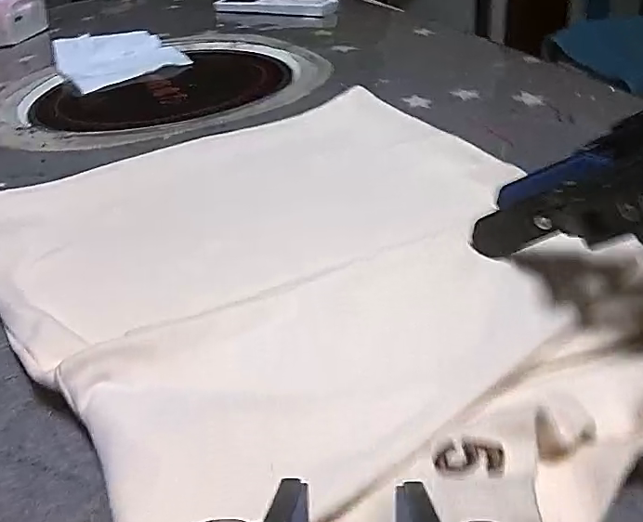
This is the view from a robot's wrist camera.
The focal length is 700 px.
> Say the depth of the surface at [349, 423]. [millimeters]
~217 millimeters.
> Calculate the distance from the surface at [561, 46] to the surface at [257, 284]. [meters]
~1.269 meters.
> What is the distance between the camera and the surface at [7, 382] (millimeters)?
~260 millimeters.
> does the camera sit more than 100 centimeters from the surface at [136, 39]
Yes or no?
No.
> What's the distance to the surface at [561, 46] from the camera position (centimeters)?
~135.5 centimeters.
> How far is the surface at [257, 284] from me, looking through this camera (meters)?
~0.301 meters.
